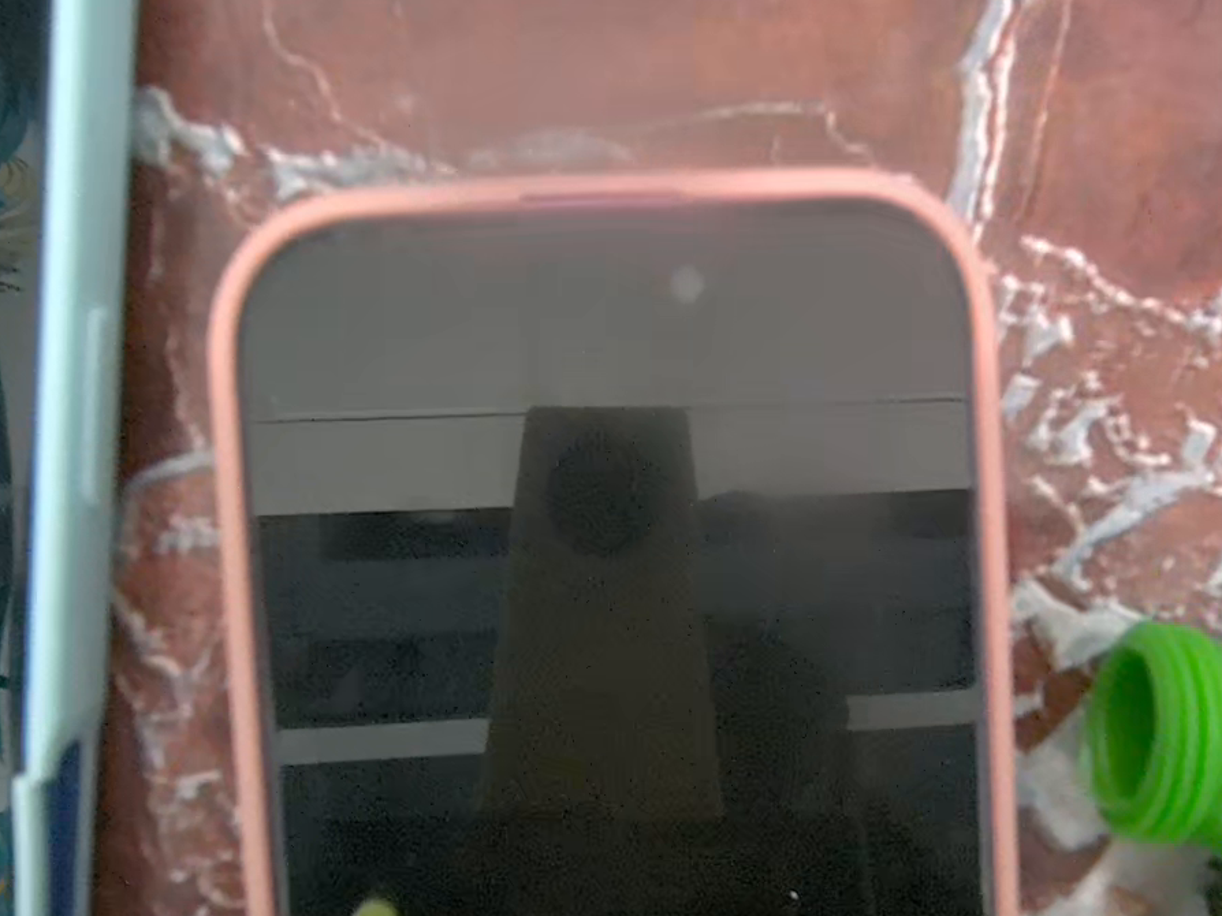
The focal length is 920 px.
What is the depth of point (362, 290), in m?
0.091
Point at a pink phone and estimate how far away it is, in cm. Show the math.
Position in the image: (608, 420)
Edge pixels: (240, 794), (1010, 761)
Apparent size = sqrt((1010 - 240)^2 + (794 - 761)^2) = 771 px
True size: about 7.8 cm
Distance = focal length * true size / apparent size = 920 * 7.8 / 771 = 9.3 cm
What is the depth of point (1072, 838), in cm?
10.3
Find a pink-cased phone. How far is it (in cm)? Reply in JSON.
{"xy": [253, 762], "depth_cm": 9.2}
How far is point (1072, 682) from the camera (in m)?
0.102
